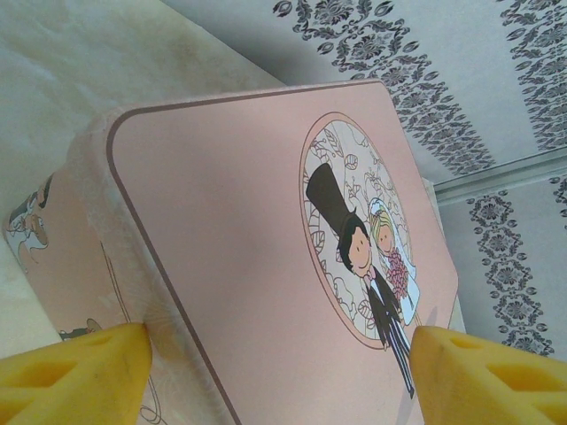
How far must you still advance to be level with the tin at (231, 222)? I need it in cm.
2.3 cm
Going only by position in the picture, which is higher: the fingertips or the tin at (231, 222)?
the tin at (231, 222)
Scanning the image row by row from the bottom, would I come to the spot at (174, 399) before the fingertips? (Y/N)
Y
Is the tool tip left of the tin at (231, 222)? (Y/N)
N
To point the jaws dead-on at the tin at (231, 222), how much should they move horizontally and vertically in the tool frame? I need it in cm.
1.5 cm left, 2.5 cm up
